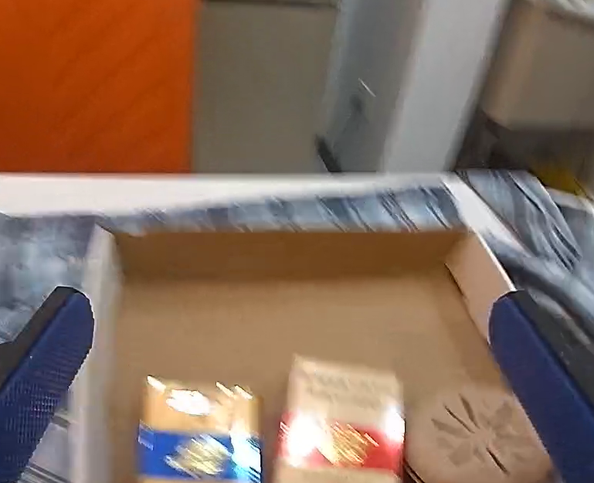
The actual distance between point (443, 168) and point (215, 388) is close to 131.9 cm.
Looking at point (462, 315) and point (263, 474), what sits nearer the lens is point (263, 474).
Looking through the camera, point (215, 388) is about 22.1 cm away.
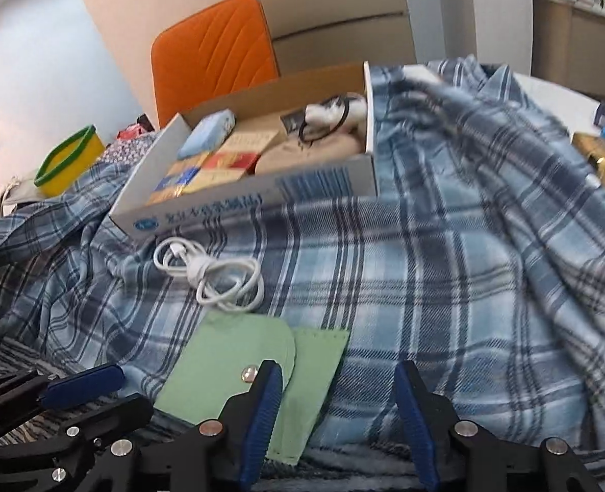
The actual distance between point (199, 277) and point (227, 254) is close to 3.3 cm.
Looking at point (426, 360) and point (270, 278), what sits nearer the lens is point (426, 360).
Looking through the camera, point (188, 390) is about 14.3 cm away.
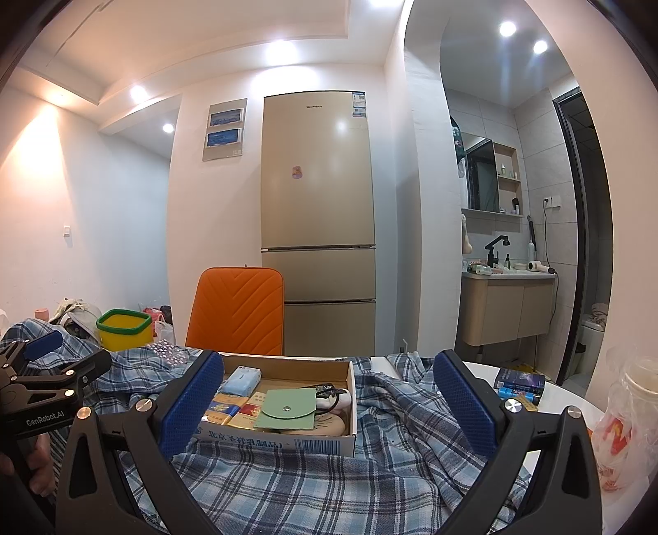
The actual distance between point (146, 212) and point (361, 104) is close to 304.8 cm.
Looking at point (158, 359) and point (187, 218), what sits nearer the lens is point (158, 359).
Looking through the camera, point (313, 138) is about 105.4 cm away.
